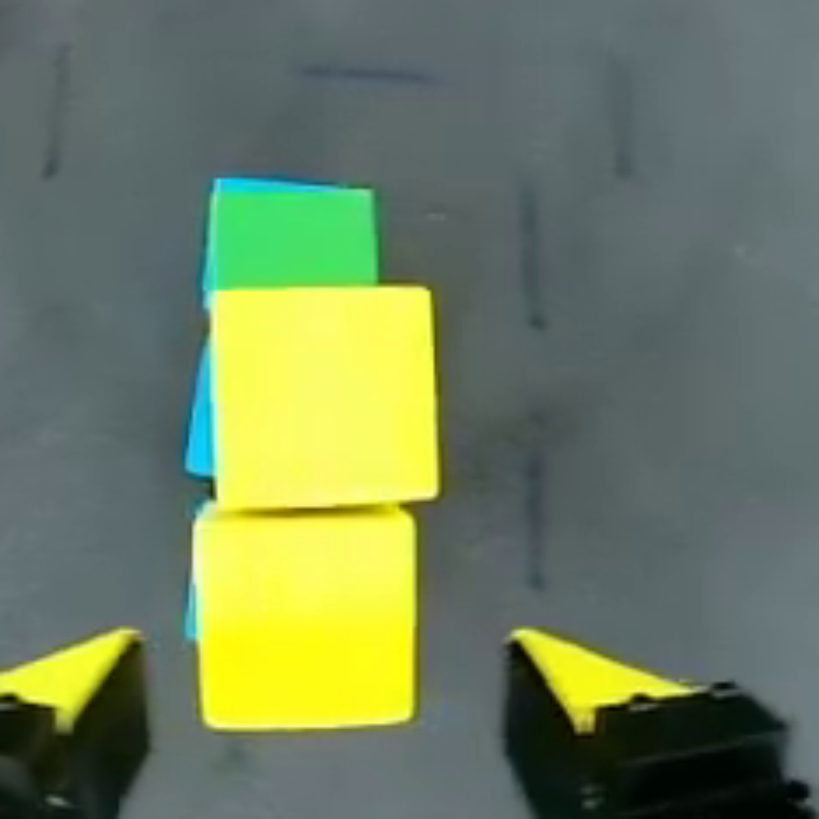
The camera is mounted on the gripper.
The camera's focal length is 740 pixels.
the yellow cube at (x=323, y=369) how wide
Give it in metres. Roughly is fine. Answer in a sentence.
The real width of the yellow cube at (x=323, y=369) is roughly 0.03 m.
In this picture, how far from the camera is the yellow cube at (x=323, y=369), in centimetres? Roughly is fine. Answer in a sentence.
Looking through the camera, the yellow cube at (x=323, y=369) is about 10 cm away.
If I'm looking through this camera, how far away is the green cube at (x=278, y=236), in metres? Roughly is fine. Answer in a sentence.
The distance between the lens and the green cube at (x=278, y=236) is 0.13 m.
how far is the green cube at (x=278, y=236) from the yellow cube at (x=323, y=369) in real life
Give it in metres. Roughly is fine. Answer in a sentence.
The vector from the yellow cube at (x=323, y=369) to the green cube at (x=278, y=236) has a length of 0.04 m.
